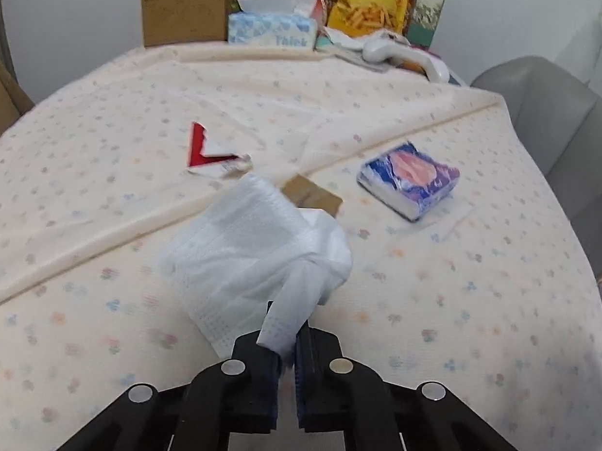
Test: the white tissue at column 252, row 250 width greater than 5 inches? Write 1 for yes and 0 for no.
0
Give an estimate of the distance between the tissue box at column 403, row 178 and the white tissue at column 252, row 250. (Unit: inches) Number only.
5.2
Identify the one closer to the camera: the white tissue at column 252, row 250 or the tissue box at column 403, row 178.
white tissue
